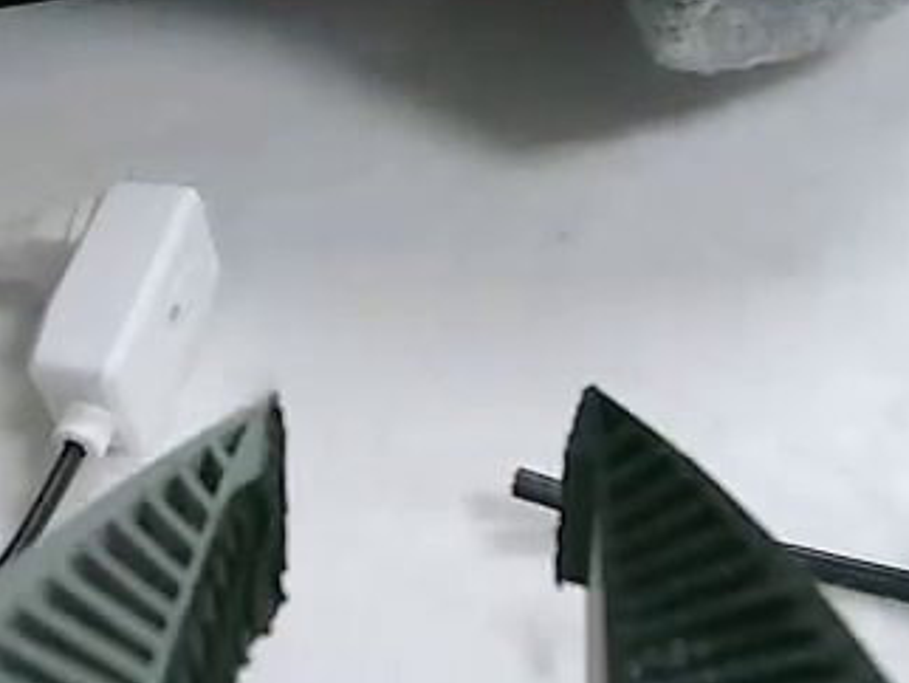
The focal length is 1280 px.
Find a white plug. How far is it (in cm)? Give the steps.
Pixel: (128, 306)
Endpoints: (79, 445), (172, 187)
Apparent size = sqrt((172 - 79)**2 + (445 - 187)**2) = 274 px
Actual size ~ 5.2 cm
Distance from the camera = focal length * actual size / apparent size = 1280 * 5.2 / 274 = 24.3 cm
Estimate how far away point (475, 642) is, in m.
0.20
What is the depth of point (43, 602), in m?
0.10
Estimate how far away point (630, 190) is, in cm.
25.4
